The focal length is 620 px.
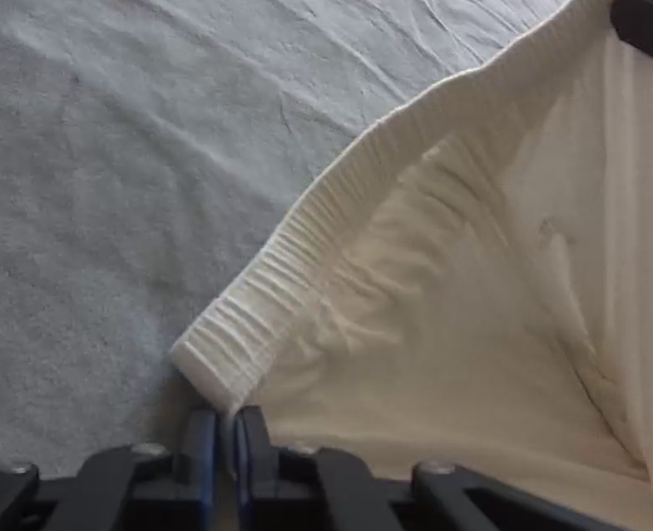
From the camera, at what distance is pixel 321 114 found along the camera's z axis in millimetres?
261

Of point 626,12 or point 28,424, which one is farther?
point 626,12

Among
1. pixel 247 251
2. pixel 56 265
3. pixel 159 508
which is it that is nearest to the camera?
pixel 159 508

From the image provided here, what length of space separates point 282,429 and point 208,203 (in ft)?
0.25

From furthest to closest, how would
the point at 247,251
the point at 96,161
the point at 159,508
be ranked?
the point at 247,251
the point at 96,161
the point at 159,508

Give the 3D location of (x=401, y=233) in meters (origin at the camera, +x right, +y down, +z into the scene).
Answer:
(0.025, -0.010, 0.202)

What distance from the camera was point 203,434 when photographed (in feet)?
0.40

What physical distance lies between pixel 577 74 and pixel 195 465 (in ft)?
0.61

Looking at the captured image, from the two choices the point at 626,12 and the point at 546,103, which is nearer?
the point at 626,12

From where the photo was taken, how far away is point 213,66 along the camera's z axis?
23.0cm

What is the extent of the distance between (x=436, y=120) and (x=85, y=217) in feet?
0.37

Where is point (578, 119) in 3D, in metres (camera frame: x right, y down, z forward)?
(0.095, -0.053, 0.213)

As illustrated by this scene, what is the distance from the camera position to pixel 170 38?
22.1 cm

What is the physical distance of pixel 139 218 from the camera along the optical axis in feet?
0.58

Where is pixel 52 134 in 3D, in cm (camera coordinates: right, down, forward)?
(-7.9, -3.9, 16.8)

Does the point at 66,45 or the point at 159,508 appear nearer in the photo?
the point at 159,508

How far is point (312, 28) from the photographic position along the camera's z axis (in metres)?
0.29

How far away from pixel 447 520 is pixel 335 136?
0.653 ft

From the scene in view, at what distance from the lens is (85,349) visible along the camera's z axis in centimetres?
15.0

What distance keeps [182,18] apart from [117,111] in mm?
66

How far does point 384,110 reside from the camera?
0.977 feet

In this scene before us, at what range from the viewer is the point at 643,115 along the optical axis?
196 mm

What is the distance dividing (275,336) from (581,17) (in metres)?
0.15
